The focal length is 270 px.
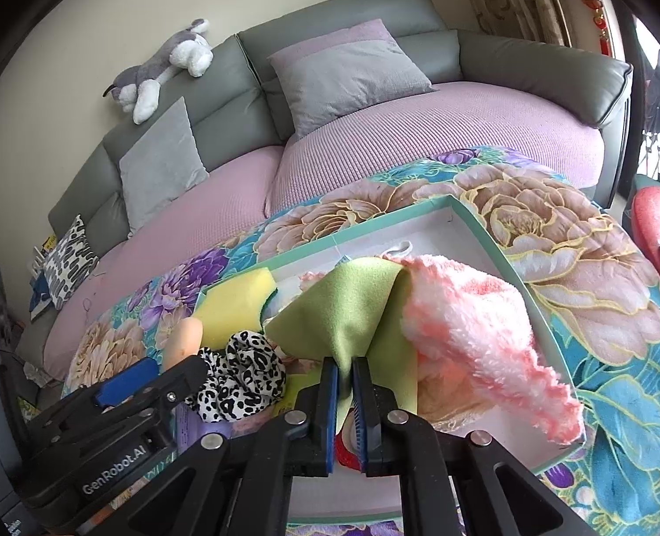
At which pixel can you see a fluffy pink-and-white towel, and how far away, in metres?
[475, 335], 0.073 metres

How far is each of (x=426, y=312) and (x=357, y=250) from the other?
0.177 metres

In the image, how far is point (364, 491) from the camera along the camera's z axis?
0.125 m

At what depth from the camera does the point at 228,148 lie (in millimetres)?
839

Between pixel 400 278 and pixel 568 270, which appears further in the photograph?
pixel 568 270

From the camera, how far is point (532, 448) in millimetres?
99

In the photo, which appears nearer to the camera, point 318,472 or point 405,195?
point 318,472

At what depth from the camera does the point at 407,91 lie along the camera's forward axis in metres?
0.591

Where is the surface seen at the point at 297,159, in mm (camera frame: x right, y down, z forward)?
(-70, -235, 548)

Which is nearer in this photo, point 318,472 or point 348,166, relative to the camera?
point 318,472

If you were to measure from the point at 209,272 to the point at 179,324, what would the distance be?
214mm

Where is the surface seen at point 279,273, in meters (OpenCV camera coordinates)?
(-0.052, 0.005, 0.277)

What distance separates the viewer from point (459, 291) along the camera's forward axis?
0.084m

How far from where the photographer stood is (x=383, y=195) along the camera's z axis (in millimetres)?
324

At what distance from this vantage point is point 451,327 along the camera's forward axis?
7.8 cm

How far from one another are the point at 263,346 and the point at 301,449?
110 mm

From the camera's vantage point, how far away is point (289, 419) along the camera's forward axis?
70 millimetres

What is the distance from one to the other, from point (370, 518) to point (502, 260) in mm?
194
